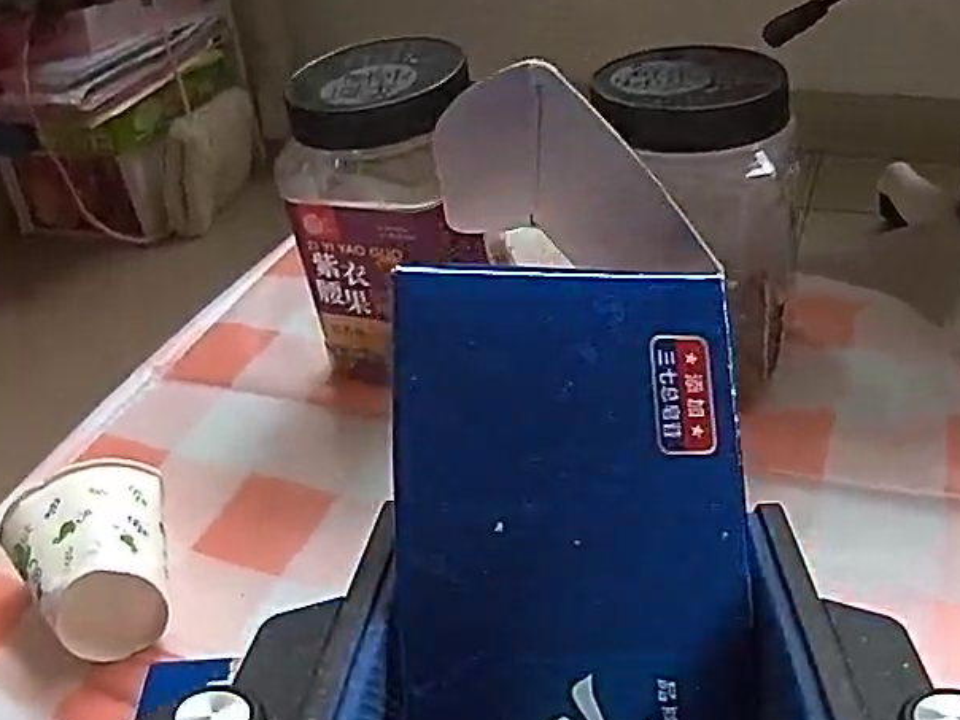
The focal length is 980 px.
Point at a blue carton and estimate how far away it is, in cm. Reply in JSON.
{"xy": [574, 634], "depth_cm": 10.1}
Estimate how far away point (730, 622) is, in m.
0.104
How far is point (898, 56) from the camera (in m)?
1.260
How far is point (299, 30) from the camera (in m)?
1.468
